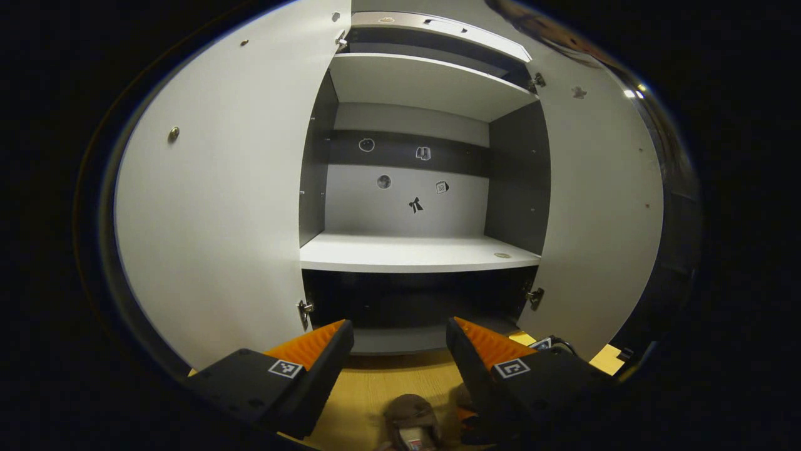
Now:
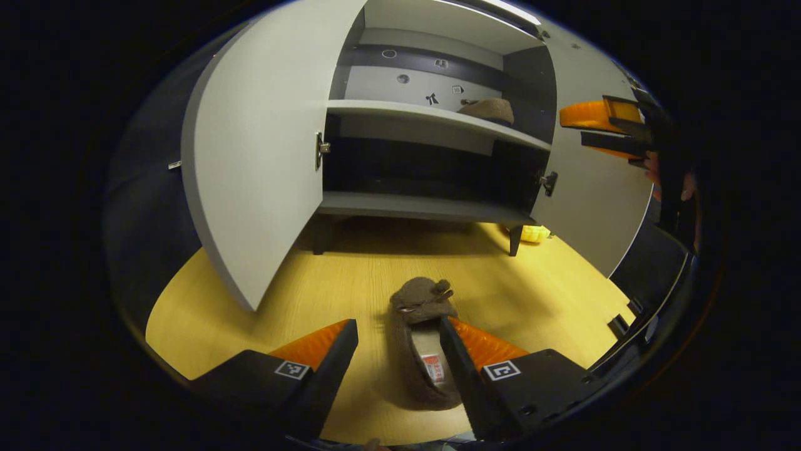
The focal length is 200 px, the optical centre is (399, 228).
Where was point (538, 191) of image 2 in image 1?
[524, 304]
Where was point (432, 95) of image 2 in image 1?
[415, 200]
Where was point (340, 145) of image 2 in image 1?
hidden
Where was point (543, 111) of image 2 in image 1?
[533, 211]
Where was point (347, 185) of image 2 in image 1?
[338, 311]
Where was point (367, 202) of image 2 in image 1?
[357, 340]
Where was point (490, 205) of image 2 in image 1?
[476, 320]
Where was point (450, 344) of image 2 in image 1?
on the gripper
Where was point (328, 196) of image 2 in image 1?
hidden
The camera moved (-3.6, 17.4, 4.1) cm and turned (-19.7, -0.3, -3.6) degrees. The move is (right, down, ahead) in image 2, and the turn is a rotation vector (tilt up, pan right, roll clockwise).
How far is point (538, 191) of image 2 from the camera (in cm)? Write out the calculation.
Same point in image 1: (524, 304)
Lens distortion: too large to triangulate
Depth ~ 38.5 cm
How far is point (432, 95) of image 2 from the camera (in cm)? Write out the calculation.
Same point in image 1: (415, 200)
Lens distortion: too large to triangulate
Depth ~ 47.5 cm
